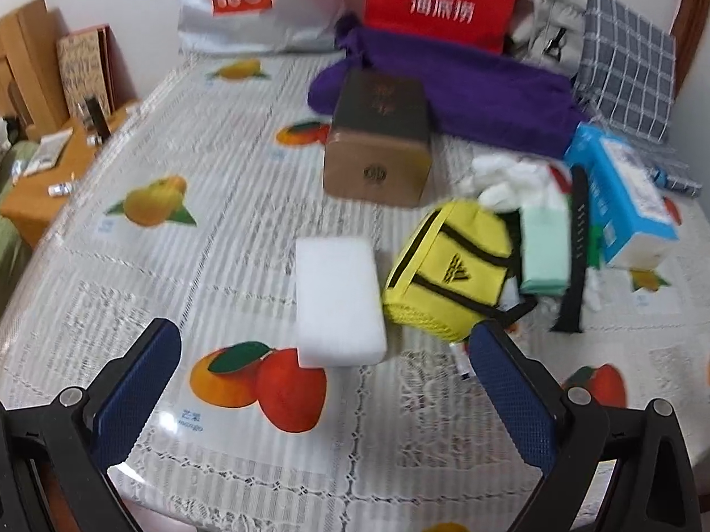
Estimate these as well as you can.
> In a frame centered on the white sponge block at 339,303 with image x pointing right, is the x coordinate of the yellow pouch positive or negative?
positive
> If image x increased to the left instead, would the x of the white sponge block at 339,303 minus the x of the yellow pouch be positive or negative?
positive
